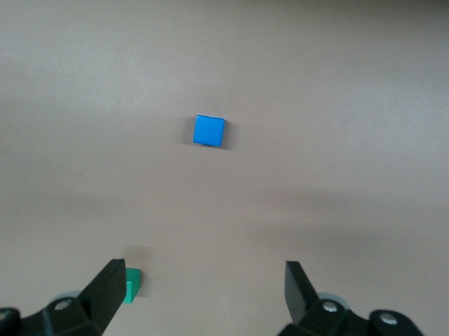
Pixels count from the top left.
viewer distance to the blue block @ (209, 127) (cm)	47.9
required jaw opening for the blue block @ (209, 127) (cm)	4.9
